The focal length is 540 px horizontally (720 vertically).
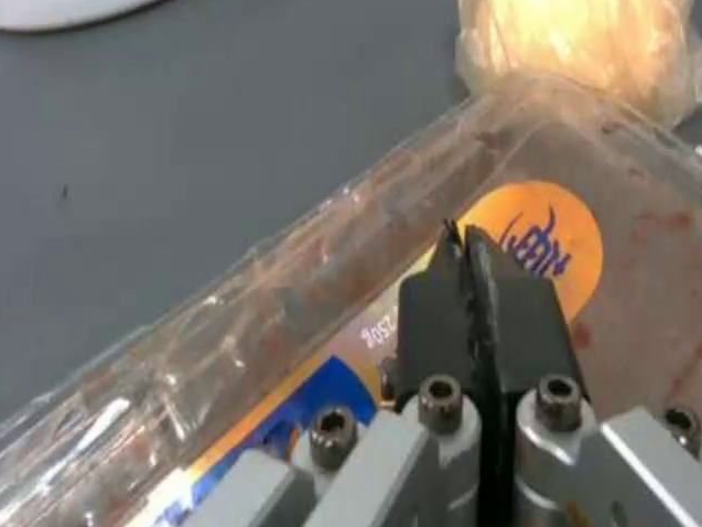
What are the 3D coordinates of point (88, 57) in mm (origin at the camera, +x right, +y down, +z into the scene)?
(-128, -77, 282)

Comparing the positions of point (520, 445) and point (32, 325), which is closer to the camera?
point (520, 445)

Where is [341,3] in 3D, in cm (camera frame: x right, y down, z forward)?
(-0.4, -9.8, 27.1)

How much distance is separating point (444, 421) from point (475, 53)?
0.444 ft

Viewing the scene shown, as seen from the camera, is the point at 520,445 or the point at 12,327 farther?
the point at 12,327

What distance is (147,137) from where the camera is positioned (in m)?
0.238

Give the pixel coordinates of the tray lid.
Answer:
[650,273]

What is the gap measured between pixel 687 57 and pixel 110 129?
0.229 m

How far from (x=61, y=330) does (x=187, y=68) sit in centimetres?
11.4

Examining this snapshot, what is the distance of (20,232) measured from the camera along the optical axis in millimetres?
220

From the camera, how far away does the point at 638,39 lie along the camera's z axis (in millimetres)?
159

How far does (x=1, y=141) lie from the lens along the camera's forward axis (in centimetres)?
25.6

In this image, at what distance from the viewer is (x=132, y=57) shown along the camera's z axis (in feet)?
0.903

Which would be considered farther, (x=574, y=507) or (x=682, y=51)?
(x=682, y=51)

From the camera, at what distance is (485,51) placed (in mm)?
187

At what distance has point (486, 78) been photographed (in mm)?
189

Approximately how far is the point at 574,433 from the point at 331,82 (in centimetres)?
17.9

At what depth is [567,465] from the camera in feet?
0.260
